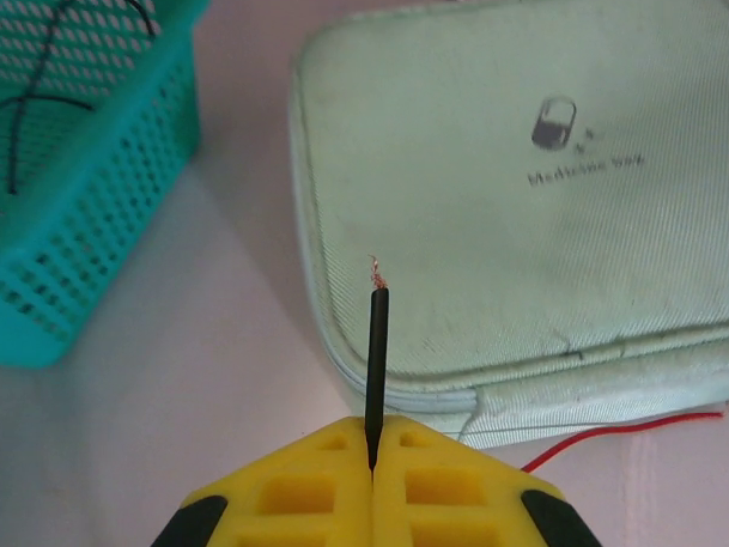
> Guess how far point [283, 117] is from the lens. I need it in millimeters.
359 millimetres
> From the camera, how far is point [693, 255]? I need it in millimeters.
178 millimetres
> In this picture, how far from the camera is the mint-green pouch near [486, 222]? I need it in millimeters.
196 millimetres
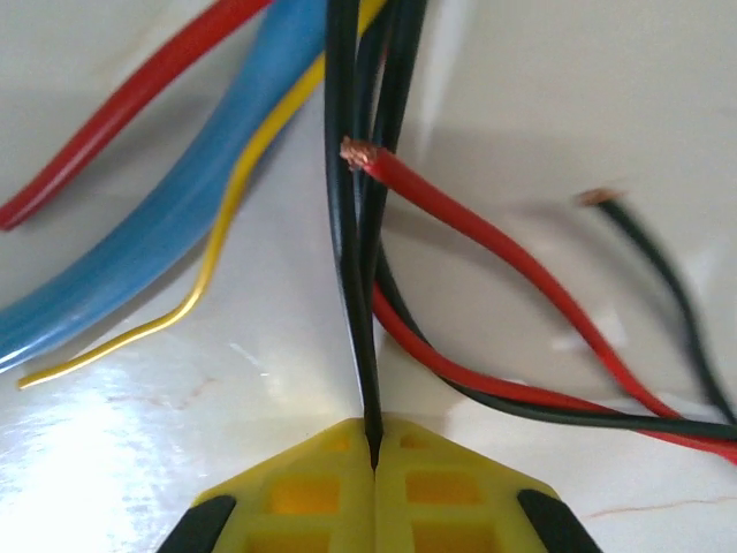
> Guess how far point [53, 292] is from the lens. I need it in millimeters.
68 millimetres
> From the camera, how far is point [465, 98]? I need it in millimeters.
61 millimetres
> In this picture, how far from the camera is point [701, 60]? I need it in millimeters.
62 millimetres
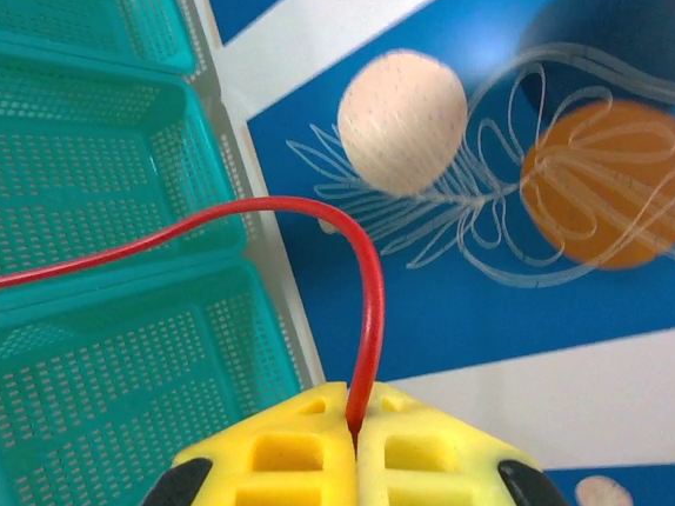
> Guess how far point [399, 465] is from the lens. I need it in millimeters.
74 millimetres
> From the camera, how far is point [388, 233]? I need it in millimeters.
581 millimetres
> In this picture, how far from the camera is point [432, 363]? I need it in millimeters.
566 millimetres
